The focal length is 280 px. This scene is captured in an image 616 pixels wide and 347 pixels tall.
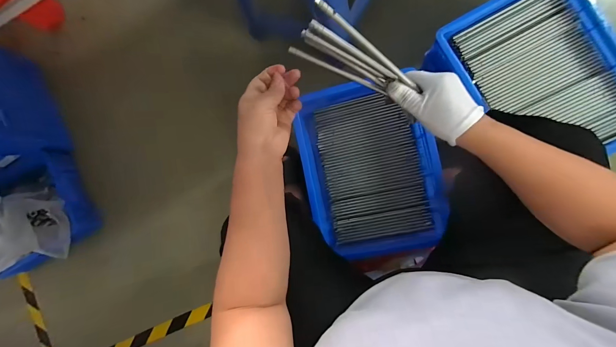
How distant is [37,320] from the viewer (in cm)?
105.2

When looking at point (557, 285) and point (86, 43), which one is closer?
point (557, 285)

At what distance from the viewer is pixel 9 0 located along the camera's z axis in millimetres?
924

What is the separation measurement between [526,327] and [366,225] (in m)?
0.52

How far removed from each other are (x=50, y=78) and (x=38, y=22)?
0.21 meters

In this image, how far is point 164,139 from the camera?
1452mm

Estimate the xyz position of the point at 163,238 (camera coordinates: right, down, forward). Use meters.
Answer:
(-0.718, 0.323, 1.402)

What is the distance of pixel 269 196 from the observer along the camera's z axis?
360mm

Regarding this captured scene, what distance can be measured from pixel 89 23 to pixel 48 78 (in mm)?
287

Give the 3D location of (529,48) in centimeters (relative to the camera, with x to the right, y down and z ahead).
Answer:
(52.9, -29.7, 67.3)

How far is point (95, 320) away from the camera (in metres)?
1.17

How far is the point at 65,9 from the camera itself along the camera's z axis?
1045 mm

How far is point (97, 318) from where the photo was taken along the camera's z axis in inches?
46.08

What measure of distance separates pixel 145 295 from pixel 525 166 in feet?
4.97

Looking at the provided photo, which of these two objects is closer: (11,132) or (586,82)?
(586,82)

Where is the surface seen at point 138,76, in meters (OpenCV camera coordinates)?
(-0.786, -0.449, 1.306)

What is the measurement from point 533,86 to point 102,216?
5.141ft

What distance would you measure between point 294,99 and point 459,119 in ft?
0.70

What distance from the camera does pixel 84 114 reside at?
1.25 m

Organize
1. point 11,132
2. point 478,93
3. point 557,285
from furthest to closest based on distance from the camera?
point 11,132 → point 478,93 → point 557,285

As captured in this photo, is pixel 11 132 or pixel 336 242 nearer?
pixel 336 242

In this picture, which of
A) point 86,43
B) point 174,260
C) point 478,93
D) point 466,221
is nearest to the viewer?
point 466,221

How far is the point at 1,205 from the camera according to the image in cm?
86.3
